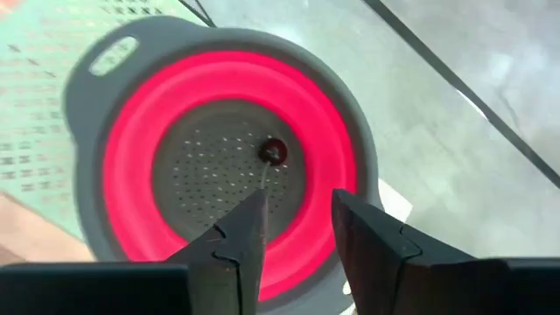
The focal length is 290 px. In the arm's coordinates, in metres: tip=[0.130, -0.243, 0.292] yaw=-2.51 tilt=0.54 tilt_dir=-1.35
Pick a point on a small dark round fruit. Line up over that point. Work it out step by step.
Small dark round fruit: pixel (273, 150)
Where the gripper would land: (264, 200)
Error right in the image ≈ 0.020 m
Error up in the image ≈ 0.045 m
Image right, in the arm's axes = (cos(yaw), sin(yaw)) = (cos(-2.51), sin(-2.51)) = (-0.807, -0.590)
Image up, in the arm's axes = (-sin(yaw), cos(yaw)) = (0.590, -0.807)
Move = error right × image right + error up × image up = 0.020 × (-0.807, -0.590) + 0.045 × (0.590, -0.807) = (0.010, -0.048) m
New position = tip + move = (0.130, -0.243) + (0.010, -0.048) = (0.140, -0.291) m
Distance to move = √(0.010² + (-0.048)²) = 0.049 m
Lined up to begin with (within 0.02 m)? 0.049 ≥ 0.02, so no
